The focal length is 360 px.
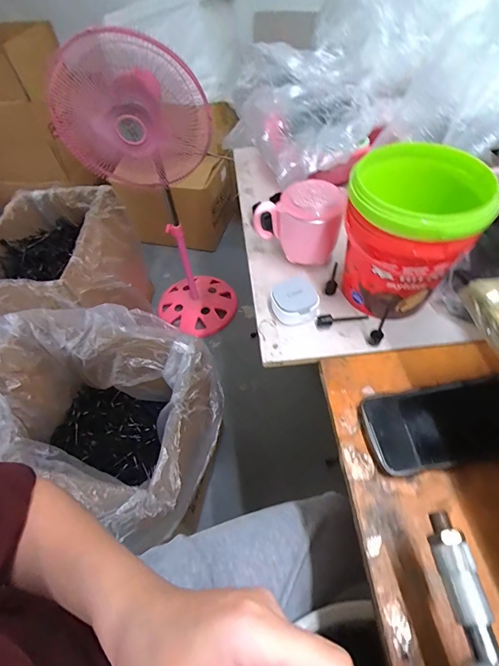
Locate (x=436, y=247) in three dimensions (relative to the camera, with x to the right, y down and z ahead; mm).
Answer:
(170, -78, 327)

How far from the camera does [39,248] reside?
1.08 m

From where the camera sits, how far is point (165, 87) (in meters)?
0.94

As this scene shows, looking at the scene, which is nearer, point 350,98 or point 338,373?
point 338,373

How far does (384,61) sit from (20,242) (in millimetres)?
1094

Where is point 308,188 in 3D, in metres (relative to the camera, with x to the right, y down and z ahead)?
(0.073, -0.178, 0.442)

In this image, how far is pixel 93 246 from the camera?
0.99 m

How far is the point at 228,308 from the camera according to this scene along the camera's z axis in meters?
1.36

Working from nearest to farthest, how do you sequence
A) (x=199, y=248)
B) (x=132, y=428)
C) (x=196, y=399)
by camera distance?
(x=196, y=399), (x=132, y=428), (x=199, y=248)

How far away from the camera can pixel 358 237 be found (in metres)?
0.38

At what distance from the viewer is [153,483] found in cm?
58.6

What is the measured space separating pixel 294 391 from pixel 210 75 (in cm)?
122.4

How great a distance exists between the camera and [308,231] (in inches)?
17.87

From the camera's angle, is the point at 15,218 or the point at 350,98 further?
the point at 15,218

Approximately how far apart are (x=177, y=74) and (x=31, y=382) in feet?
2.77

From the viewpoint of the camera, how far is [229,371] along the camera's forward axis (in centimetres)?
121.9

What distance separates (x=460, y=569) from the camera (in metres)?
0.23

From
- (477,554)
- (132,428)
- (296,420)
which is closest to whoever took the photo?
(477,554)

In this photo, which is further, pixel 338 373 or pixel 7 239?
pixel 7 239

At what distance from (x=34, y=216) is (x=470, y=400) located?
48.17 inches

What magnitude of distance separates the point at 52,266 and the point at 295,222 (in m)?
0.88

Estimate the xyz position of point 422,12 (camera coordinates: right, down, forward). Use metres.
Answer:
(0.226, -0.419, 0.470)

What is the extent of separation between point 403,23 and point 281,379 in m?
0.91
